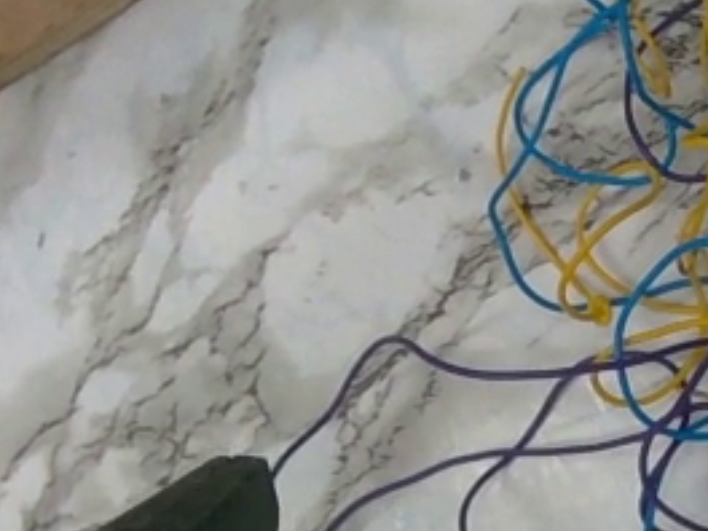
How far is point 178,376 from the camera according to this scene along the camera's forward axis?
32.7 centimetres

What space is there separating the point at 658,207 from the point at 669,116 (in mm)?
23

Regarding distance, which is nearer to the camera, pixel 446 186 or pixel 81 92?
pixel 446 186

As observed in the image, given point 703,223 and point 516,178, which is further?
point 516,178

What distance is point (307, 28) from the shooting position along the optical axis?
314mm

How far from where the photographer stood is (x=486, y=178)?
0.28m

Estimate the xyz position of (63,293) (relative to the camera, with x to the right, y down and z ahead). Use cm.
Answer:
(-8.9, 1.0, 35.0)

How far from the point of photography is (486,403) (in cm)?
27.8

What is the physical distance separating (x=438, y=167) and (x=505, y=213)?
0.02 metres

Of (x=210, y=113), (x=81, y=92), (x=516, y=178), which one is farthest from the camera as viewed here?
(x=81, y=92)

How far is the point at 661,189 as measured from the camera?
0.26m

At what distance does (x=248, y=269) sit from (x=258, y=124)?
0.138ft

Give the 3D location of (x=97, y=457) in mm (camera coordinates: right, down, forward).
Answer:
(-77, 59, 339)

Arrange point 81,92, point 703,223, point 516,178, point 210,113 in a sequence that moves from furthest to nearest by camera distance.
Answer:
point 81,92
point 210,113
point 516,178
point 703,223

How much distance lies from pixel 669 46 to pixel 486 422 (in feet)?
0.35

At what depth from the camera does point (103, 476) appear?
0.34 metres

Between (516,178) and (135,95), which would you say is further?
(135,95)

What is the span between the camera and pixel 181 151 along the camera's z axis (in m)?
0.33

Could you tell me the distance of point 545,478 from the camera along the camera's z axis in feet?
0.88

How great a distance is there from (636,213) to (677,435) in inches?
2.30

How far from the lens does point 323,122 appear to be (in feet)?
1.01

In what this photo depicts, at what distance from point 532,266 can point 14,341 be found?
17.6cm

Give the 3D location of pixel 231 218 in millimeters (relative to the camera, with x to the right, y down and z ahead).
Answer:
(-34, -13, 322)
